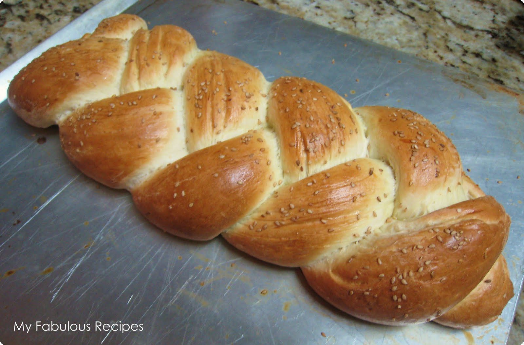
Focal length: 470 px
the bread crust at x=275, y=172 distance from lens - 30.6 cm
